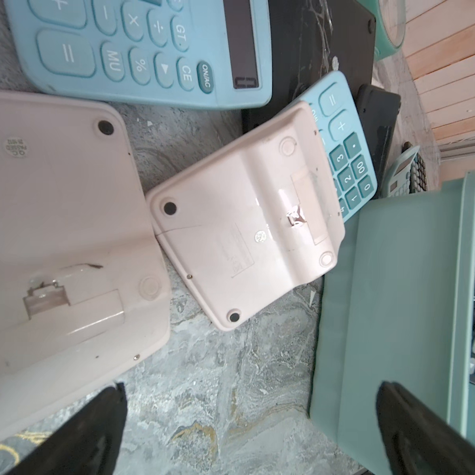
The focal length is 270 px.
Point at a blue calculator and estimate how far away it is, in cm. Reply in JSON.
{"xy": [180, 53], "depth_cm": 16.2}
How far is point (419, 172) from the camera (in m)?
0.519
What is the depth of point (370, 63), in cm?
28.6
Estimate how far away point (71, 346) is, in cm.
11.9
